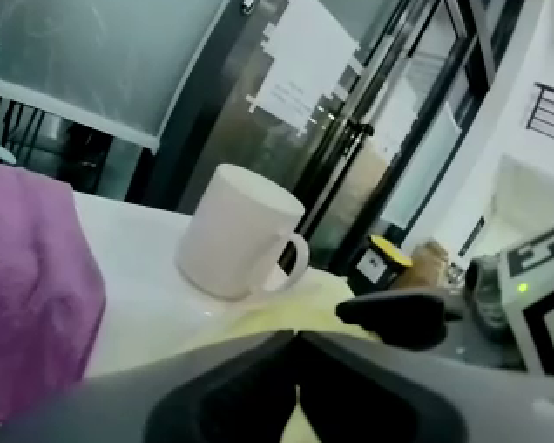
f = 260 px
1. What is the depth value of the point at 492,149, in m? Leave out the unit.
2.335
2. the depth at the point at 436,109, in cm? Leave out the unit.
173.3
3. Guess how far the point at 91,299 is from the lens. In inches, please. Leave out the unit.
5.7
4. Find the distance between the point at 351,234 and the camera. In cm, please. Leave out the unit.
206.3
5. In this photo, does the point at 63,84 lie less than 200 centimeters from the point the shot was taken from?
yep
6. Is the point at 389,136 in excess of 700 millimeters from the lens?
yep
